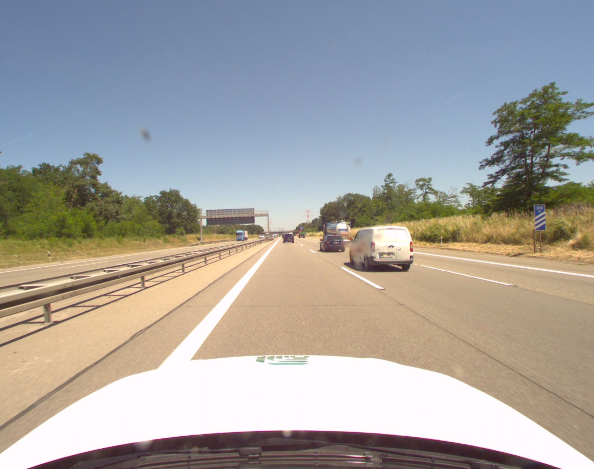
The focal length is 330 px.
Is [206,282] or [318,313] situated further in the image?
[206,282]

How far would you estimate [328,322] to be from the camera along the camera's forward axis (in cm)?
567

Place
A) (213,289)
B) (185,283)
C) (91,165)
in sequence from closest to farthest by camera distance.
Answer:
1. (213,289)
2. (185,283)
3. (91,165)

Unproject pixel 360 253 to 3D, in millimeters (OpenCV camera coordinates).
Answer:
(2743, 834, 14736)

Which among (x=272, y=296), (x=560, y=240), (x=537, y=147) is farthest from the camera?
(x=537, y=147)

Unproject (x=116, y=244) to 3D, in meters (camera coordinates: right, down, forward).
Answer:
(-27.30, 1.54, 47.76)

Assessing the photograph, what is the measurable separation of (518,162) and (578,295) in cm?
3833

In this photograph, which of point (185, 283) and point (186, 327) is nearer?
point (186, 327)

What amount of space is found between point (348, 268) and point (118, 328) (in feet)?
35.7

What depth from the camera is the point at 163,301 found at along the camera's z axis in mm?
7583

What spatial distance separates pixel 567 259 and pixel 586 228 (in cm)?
262

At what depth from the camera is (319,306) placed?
693 centimetres

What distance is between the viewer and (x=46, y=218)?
40342 millimetres

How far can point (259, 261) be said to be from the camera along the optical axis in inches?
745

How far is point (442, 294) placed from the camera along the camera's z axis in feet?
27.4

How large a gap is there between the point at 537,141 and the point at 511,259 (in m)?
21.1

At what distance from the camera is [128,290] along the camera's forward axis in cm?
928

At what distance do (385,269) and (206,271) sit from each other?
7285 millimetres

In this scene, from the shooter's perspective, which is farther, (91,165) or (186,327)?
(91,165)

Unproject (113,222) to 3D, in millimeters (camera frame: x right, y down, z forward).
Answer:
(-38930, -2543, 67206)

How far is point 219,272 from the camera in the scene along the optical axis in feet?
44.5

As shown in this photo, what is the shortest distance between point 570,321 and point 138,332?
7091 millimetres

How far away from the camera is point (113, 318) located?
5985mm
